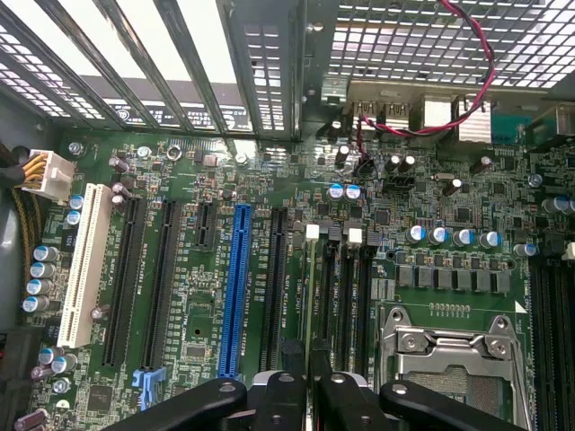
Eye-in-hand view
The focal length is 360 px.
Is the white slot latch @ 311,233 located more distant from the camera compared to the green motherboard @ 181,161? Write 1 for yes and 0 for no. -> 0
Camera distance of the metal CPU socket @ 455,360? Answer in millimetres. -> 179 millimetres
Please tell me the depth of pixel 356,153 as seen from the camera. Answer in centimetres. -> 20.7 centimetres
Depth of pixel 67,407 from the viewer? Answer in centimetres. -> 18.3 centimetres
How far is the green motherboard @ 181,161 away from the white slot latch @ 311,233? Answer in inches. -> 3.5 inches
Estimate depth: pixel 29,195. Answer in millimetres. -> 191 millimetres
